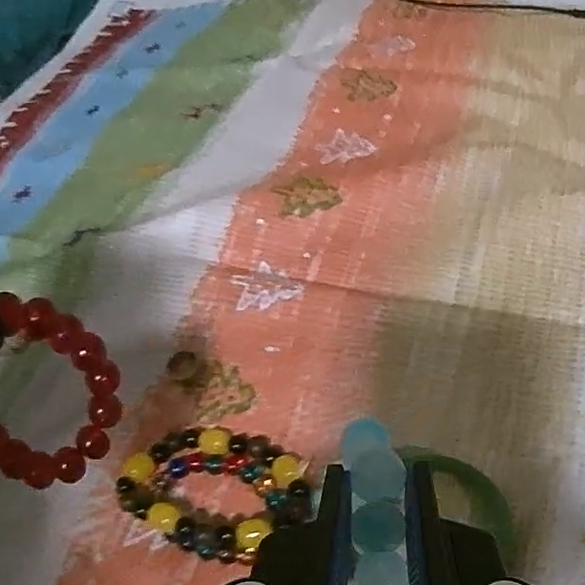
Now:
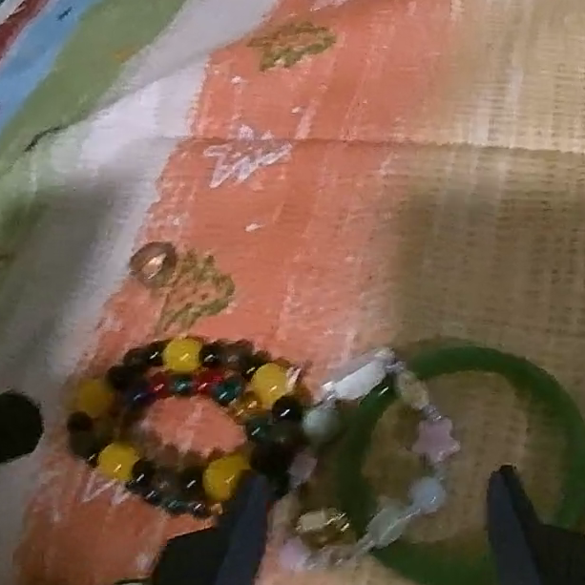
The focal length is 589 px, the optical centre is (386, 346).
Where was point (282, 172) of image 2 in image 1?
[296, 307]
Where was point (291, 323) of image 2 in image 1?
[299, 427]
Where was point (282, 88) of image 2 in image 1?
[296, 235]
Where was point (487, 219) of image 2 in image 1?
[449, 363]
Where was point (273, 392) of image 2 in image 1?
[288, 476]
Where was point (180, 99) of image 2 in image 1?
[211, 229]
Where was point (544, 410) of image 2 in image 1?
[481, 502]
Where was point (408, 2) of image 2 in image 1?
[401, 171]
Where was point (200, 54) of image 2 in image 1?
[227, 189]
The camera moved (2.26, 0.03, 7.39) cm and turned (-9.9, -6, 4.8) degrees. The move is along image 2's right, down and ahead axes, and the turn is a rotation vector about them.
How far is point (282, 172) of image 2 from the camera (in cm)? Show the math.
Match in image 1: (296, 307)
Lens distortion: too large to triangulate
Depth ≈ 23.2 cm
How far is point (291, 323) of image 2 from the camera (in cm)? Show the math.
Match in image 1: (299, 427)
Lens distortion: small
Without the rotation = (299, 427) rotated by (9.9, 6, -4.8) degrees = (365, 329)
Shift in x = 365 - 291 = 74 px
Pixels from centre = 365 - 386 = -21 px
Depth = (focal length * move right - pixels from centre * move ahead) / shift = (589 * 2.26 - (-21) * 7.39) / 74 = (1331.14 - (-155.19)) / 74 = 1486.33 / 74 = 20.1 cm
